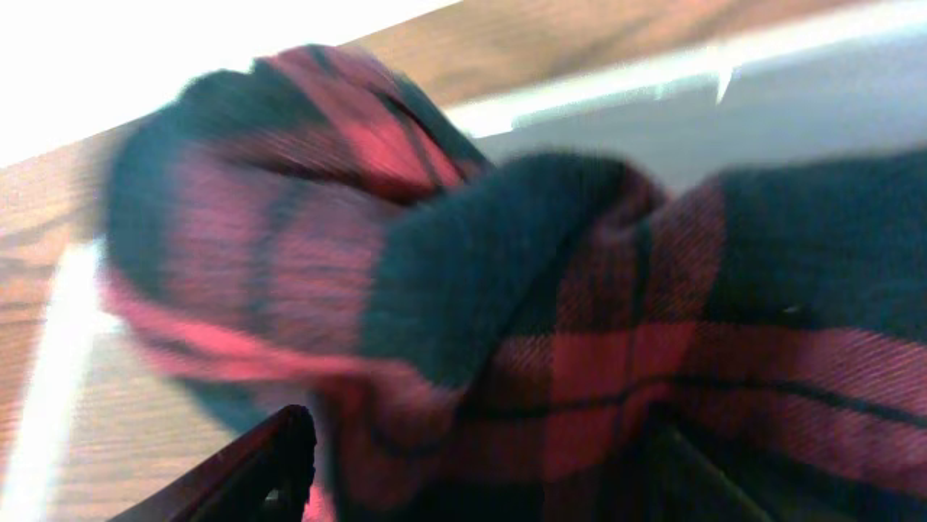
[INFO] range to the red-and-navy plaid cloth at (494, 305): 3 inches
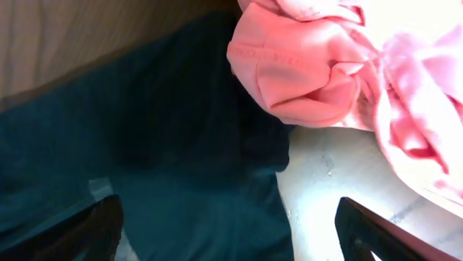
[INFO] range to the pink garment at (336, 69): 4 inches
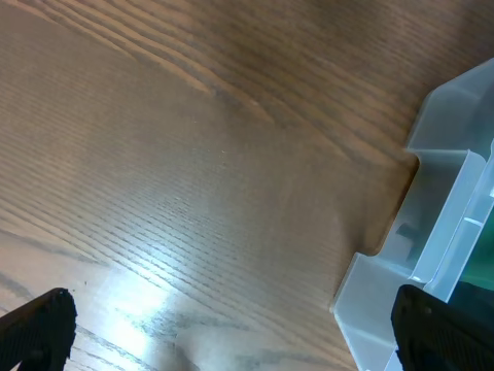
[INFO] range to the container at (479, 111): 9 inches
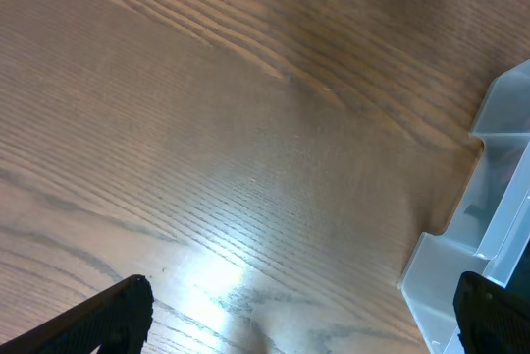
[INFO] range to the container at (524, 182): 7 inches
